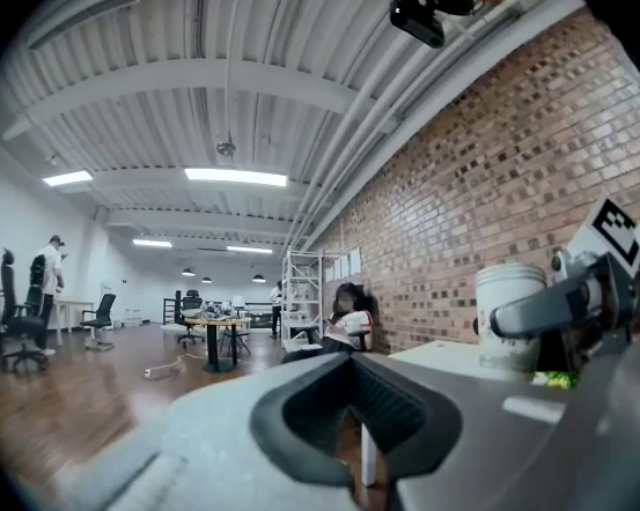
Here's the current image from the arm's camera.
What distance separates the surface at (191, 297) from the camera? 359.0 centimeters.
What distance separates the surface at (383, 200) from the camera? 154.0 centimeters.
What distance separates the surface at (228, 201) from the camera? 330.3 centimeters.
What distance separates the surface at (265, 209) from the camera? 367.6 centimeters.
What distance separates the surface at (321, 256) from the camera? 311.0 centimeters.
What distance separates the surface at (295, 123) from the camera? 171.5 centimeters.
